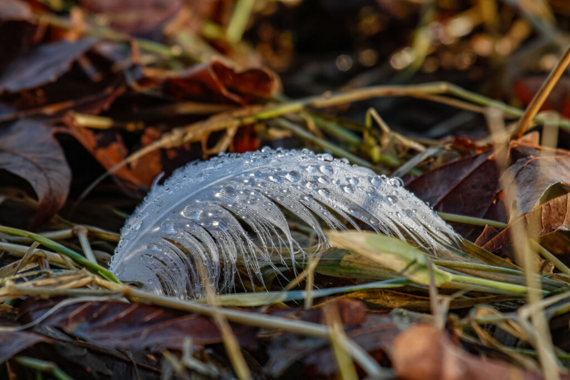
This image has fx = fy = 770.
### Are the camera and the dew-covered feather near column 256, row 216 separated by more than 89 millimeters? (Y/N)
Y

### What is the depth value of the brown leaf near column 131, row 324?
around 122 millimeters

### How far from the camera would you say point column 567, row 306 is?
around 123 millimeters

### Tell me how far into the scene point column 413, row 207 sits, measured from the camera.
around 140 millimeters

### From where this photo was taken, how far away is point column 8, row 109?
around 184 millimeters

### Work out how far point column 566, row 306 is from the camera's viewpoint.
around 123 millimeters

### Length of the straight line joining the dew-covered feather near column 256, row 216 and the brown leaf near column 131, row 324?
around 30 millimeters

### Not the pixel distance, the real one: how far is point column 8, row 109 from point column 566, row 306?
around 132 millimeters

